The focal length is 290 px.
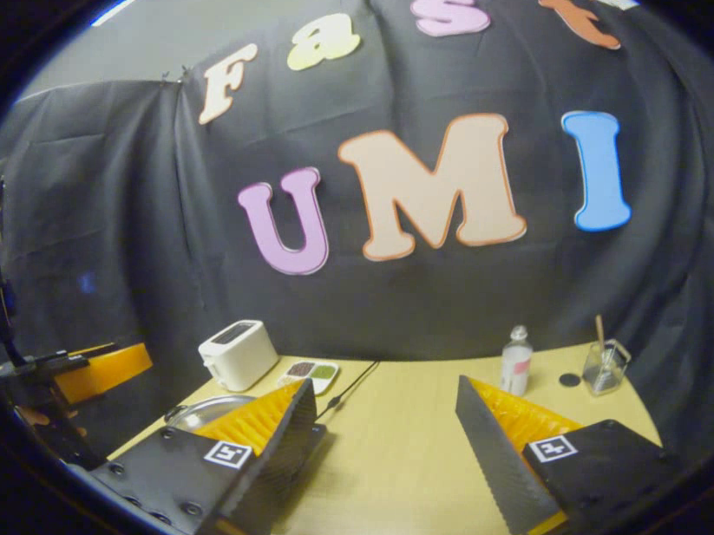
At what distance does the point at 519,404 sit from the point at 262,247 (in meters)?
0.784

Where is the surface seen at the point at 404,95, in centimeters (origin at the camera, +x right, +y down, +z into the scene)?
(9.8, -44.6, 51.5)

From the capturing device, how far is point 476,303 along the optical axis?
62.1cm

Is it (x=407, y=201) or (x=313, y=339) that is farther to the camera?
(x=313, y=339)

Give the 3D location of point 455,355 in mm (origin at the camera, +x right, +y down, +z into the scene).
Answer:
(263, 271, 684)

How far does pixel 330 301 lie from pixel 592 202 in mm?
730

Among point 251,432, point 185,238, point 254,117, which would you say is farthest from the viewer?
point 185,238

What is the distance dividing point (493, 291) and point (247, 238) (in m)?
0.702

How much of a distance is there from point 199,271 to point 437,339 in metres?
0.836

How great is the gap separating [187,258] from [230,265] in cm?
23.0

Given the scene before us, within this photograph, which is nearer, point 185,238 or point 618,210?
point 618,210

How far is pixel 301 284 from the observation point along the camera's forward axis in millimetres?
780

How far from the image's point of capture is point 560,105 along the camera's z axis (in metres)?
0.392

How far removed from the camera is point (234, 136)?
28.24 inches

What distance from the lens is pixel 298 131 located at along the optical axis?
648 mm

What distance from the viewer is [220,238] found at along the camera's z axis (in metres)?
0.827

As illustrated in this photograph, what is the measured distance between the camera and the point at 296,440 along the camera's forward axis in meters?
0.102

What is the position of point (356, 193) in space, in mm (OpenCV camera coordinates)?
(-4, -199, 641)

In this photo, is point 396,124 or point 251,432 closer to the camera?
point 251,432

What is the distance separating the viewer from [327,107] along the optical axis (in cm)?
60.2

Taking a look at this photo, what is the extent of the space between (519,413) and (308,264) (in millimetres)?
694

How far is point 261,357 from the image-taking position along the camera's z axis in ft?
2.543

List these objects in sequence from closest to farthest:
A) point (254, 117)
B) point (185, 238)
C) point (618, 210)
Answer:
1. point (618, 210)
2. point (254, 117)
3. point (185, 238)
